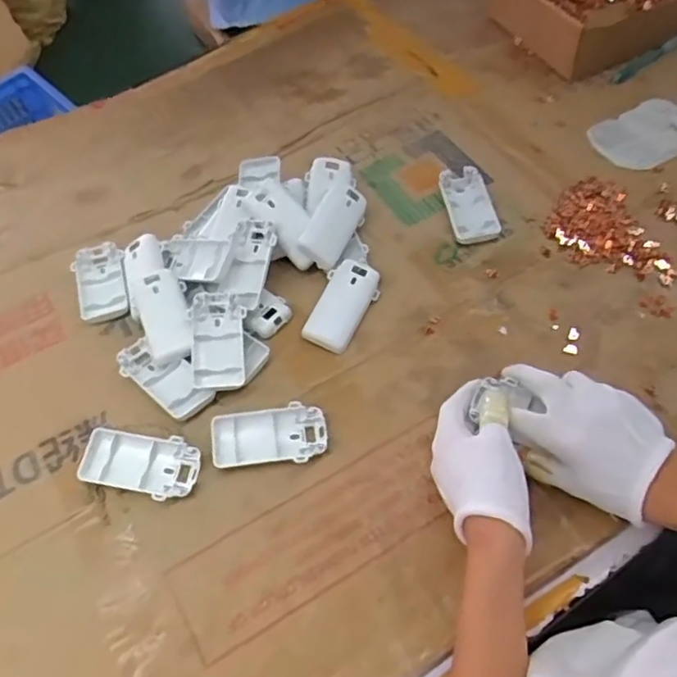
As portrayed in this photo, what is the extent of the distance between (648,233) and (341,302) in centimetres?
30.4

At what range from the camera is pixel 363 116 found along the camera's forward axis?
0.723m

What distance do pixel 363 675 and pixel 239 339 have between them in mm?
285

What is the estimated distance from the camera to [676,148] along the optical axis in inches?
25.84

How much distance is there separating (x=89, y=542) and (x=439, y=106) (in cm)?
56.5

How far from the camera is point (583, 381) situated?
0.496 meters

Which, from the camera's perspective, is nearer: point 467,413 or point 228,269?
point 467,413

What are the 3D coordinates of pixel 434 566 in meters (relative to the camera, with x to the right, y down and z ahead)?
(0.074, 0.175, 0.485)

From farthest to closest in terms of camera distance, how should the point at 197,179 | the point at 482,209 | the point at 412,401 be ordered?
the point at 197,179
the point at 482,209
the point at 412,401

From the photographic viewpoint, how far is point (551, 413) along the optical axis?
0.483m

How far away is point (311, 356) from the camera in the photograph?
584 millimetres

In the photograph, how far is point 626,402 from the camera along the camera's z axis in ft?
1.590

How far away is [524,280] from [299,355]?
0.739 feet

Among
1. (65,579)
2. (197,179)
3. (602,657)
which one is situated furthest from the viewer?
(197,179)

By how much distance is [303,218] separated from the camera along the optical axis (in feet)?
2.020

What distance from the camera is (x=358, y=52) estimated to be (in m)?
0.767

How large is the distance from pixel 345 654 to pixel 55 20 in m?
1.991

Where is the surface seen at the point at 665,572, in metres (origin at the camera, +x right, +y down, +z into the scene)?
(0.312, 0.223, 0.602)

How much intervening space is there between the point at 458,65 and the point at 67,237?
48.2 centimetres

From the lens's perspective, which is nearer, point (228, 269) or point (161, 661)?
point (161, 661)

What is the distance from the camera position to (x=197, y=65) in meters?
0.804

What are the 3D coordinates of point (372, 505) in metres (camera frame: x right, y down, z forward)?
(0.028, 0.136, 0.514)

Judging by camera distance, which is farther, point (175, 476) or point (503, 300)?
point (503, 300)
